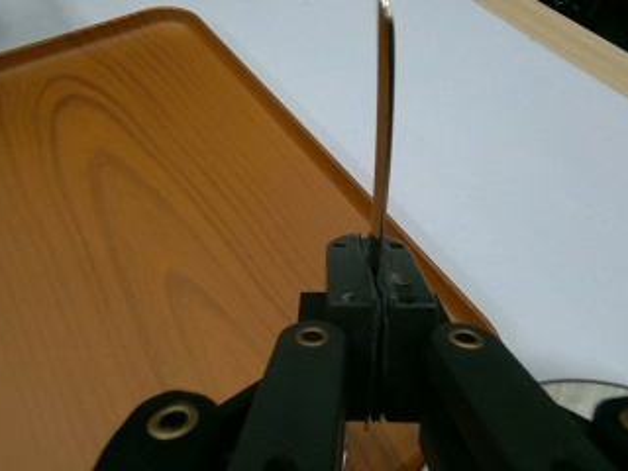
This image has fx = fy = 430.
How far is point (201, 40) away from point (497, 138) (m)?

0.243 metres

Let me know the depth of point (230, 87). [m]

0.317 metres

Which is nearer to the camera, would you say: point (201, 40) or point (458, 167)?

Point (458, 167)

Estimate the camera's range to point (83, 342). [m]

0.211 metres

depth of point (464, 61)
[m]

0.347 metres

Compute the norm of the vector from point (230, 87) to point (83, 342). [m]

0.201 metres

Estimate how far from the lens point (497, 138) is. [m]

0.300 metres

